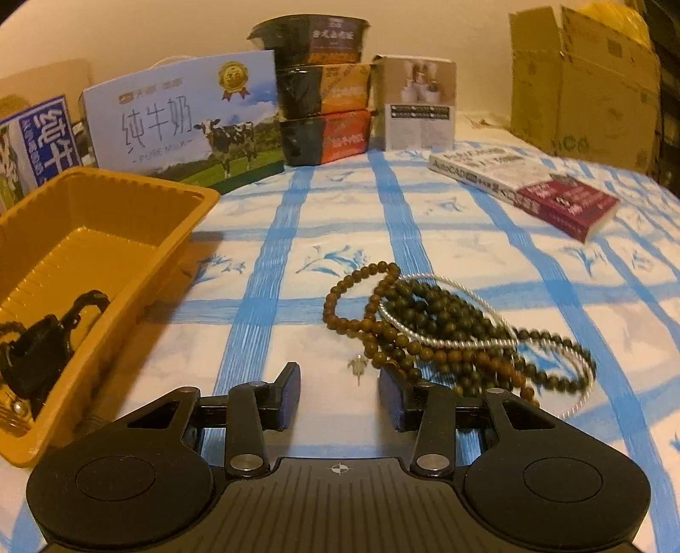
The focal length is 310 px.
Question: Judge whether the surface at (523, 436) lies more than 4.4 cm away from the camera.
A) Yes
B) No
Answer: A

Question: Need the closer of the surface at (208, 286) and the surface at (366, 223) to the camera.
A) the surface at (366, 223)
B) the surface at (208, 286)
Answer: B

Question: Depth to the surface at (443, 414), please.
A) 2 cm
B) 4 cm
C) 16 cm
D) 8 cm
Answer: D

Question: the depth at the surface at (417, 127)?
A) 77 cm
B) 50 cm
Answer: B

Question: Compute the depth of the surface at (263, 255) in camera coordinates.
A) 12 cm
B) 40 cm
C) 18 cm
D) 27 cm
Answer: D

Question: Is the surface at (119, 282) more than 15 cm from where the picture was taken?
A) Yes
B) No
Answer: A

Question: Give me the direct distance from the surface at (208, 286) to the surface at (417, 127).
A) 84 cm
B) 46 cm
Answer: B

